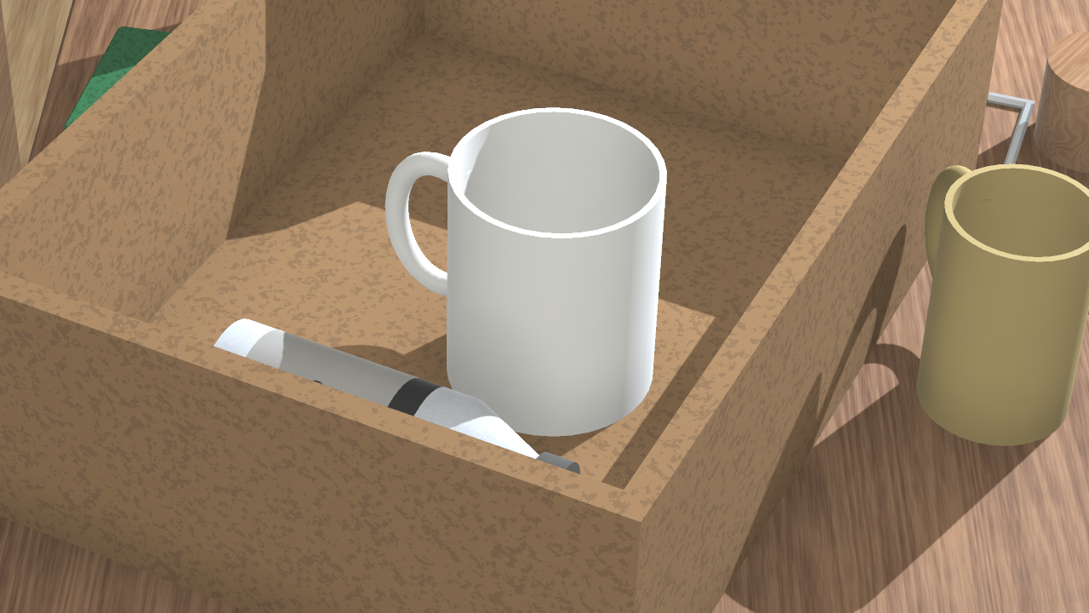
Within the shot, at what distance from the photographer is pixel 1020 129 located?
1295mm

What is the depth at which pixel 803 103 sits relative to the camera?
1269mm

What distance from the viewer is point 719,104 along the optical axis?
4.238ft

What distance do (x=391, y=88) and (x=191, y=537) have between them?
350 mm

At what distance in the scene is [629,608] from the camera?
93.7 cm

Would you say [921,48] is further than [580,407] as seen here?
Yes

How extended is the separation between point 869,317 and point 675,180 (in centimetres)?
15.1

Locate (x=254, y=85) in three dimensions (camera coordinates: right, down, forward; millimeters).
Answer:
(-130, -99, 1192)

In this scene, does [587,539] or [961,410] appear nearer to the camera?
[587,539]

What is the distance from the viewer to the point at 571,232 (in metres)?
1.16

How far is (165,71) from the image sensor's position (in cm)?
111.3

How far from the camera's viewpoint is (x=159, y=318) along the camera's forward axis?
1.17 m

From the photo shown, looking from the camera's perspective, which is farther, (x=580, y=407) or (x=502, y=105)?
(x=502, y=105)

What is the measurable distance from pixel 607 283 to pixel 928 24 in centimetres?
23.7

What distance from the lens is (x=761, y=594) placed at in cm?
105.2

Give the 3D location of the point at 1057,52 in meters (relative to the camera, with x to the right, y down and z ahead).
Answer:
(0.245, -0.121, 1.274)

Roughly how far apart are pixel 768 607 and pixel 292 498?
0.647 feet
